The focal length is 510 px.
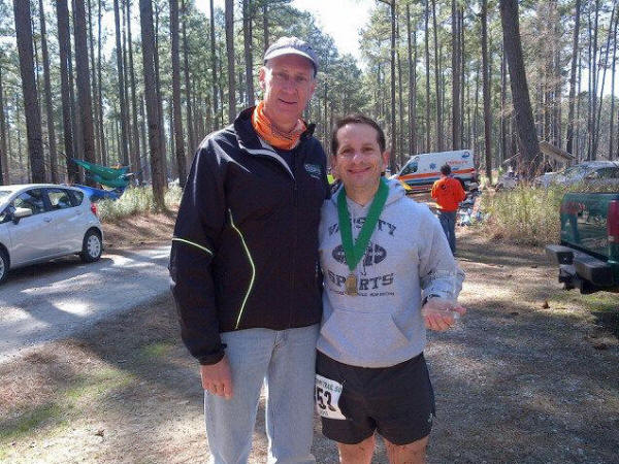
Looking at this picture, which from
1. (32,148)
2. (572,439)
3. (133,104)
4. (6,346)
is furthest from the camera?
(133,104)

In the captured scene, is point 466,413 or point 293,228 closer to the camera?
point 293,228

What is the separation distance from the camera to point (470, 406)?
3.81 m

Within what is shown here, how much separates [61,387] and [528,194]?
10.5 meters

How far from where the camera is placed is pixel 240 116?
2.17 metres

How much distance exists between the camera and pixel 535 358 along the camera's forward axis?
15.5ft

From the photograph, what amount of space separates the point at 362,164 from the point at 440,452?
6.84ft

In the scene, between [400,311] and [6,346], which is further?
[6,346]

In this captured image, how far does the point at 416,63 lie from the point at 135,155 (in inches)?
991

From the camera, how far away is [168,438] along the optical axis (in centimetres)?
349

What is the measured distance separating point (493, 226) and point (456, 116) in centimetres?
1916

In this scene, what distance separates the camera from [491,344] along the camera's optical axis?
16.8ft

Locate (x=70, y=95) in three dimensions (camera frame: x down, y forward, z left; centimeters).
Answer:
(-669, 2481, 1170)

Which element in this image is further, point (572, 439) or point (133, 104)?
point (133, 104)

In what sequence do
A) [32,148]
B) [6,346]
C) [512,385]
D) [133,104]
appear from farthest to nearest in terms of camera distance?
[133,104], [32,148], [6,346], [512,385]

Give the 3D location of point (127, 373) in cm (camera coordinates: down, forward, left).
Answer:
(131, 468, 168)

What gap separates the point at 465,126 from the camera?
75062mm

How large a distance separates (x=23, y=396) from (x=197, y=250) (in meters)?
3.29

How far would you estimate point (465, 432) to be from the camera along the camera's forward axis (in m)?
3.43

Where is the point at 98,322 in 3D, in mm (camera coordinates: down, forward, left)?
(1093, 6137, 2555)

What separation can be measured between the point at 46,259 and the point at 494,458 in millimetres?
9058

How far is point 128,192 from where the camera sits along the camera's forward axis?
18.9m

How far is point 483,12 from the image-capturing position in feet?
88.1
